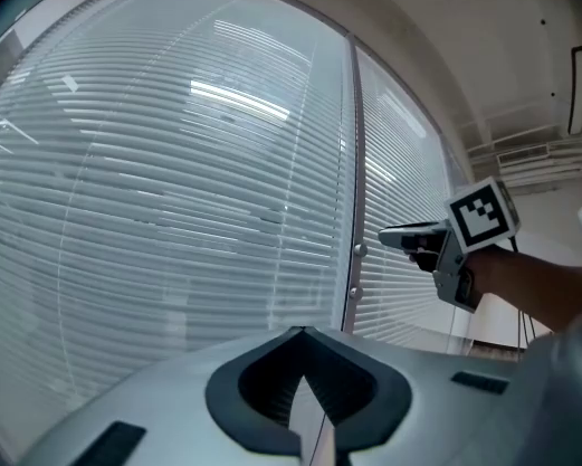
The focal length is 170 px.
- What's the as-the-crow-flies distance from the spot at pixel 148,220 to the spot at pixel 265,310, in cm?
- 23.4 cm
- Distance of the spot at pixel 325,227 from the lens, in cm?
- 35.4 cm
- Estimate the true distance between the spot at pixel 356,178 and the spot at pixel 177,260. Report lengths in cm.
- 42.1 cm
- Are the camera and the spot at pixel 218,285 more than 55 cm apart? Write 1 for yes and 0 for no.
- 0
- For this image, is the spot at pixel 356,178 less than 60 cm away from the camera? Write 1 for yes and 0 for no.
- 1
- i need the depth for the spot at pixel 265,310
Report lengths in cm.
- 27.2 cm
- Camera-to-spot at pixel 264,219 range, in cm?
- 29.5 cm
